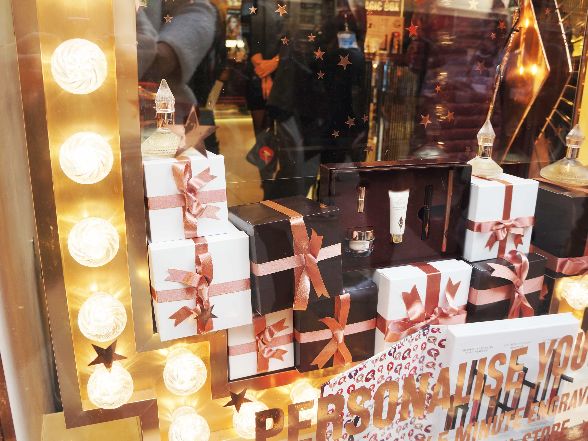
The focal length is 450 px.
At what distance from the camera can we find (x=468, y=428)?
2.51 ft

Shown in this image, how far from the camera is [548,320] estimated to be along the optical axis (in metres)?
0.78

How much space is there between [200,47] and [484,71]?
616 mm

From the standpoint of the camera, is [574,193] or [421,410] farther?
[574,193]

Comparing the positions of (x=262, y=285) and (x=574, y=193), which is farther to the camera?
(x=574, y=193)

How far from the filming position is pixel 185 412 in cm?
79

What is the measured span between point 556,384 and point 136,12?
966 millimetres

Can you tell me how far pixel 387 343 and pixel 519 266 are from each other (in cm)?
31

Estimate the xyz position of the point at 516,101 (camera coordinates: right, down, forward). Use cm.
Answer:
(51, -27, 104)

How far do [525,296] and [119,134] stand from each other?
2.69 feet

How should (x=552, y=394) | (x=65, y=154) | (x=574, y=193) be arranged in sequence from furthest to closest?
(x=574, y=193), (x=552, y=394), (x=65, y=154)

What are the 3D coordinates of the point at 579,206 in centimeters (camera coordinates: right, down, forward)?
(60, -3, 94)

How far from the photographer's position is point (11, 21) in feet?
2.19

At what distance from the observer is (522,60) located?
1014mm

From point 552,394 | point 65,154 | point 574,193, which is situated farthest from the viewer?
point 574,193

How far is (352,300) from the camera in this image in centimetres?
82

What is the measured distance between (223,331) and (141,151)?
32cm

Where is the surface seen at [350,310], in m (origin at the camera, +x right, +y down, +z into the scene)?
(0.10, 0.16, 0.82)

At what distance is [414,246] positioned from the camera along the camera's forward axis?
0.92 meters

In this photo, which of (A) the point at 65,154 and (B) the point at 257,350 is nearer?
(A) the point at 65,154

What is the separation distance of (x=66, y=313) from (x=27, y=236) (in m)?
0.21

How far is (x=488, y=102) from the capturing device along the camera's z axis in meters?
1.02

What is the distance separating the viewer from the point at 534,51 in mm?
1015
